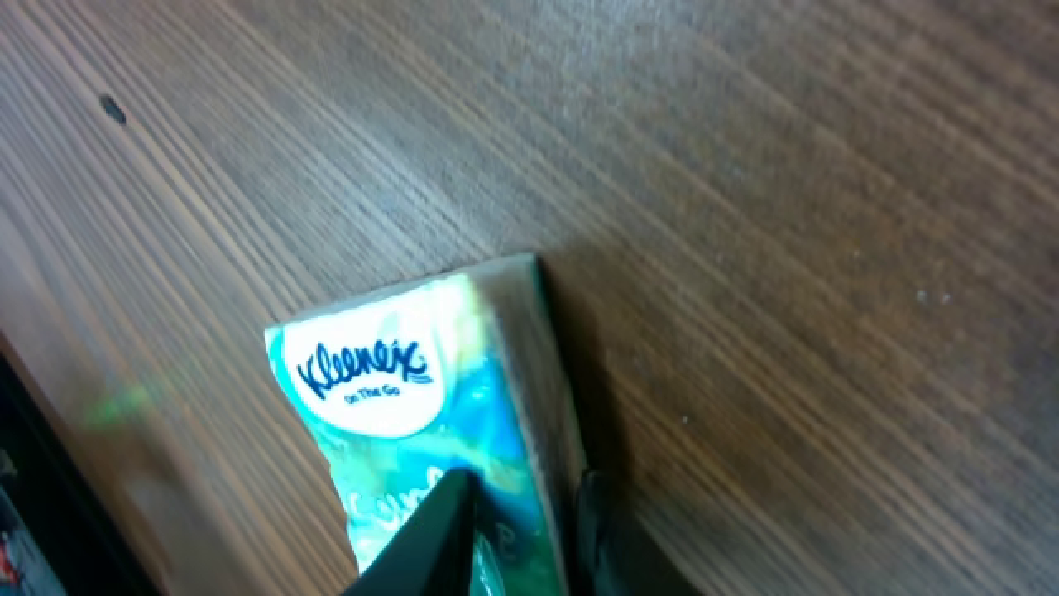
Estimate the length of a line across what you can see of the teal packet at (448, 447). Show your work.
True size: about 4.5 cm
Edge pixels: (333, 478), (573, 414)
Size in the image = sqrt((573 - 333)^2 + (478 - 414)^2) = 248 px
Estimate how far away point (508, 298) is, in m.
0.08
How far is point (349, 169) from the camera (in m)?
0.12
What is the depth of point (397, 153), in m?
0.11
